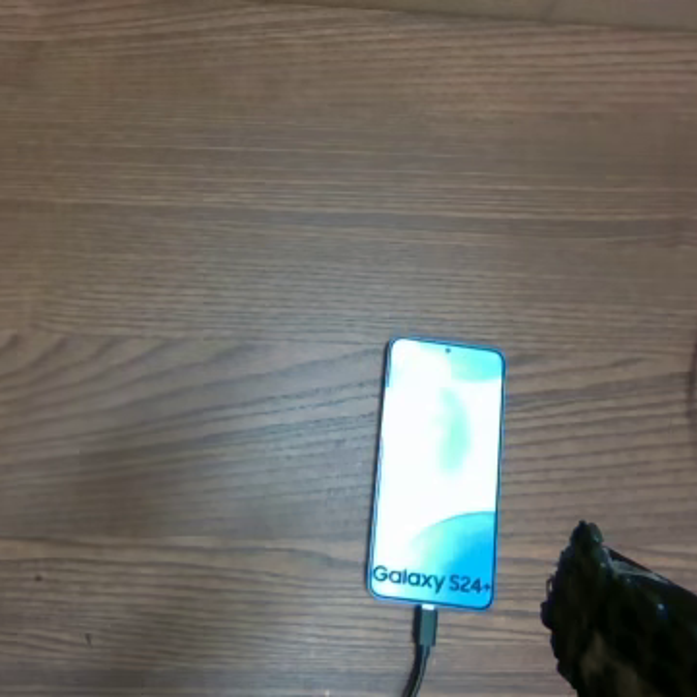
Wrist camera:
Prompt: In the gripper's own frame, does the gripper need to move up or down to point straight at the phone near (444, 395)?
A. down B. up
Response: A.

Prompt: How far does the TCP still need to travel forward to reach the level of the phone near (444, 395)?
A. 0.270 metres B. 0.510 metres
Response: A.

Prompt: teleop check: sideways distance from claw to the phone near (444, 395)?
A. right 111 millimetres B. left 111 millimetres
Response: A.

